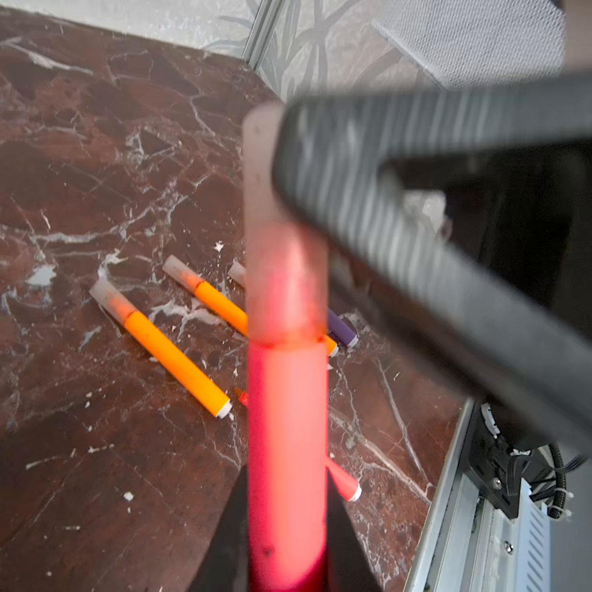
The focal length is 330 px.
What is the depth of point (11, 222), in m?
0.26
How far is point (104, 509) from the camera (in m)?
0.19
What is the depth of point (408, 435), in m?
0.34
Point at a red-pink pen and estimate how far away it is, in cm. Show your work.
Pixel: (287, 435)
Opposite edges: (248, 348), (326, 346)
Size in pixels = √((326 − 248)² + (348 − 346)²) = 78 px
True size ≈ 1.4 cm
Distance = focal length × true size ÷ size in pixels = 330 × 1.4 ÷ 78 = 5.9 cm
